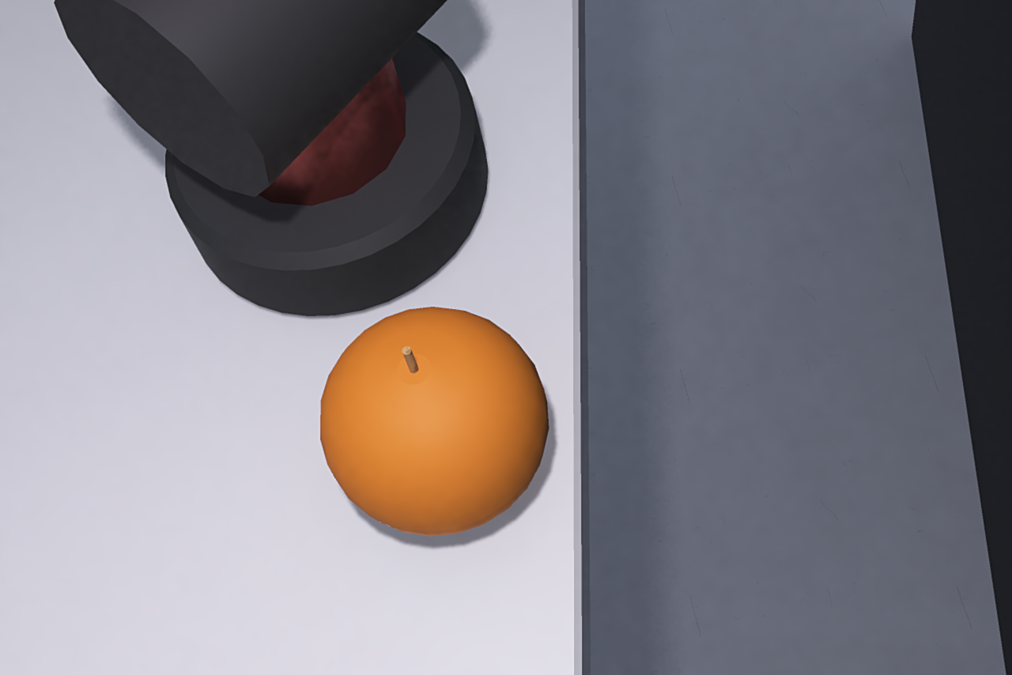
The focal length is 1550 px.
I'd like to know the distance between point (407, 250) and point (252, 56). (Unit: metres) 0.097
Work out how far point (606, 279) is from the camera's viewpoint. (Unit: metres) 1.555
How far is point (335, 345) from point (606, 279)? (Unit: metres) 1.074
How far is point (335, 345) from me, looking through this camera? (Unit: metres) 0.494
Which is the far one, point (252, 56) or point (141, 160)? point (141, 160)
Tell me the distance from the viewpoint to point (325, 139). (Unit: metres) 0.455
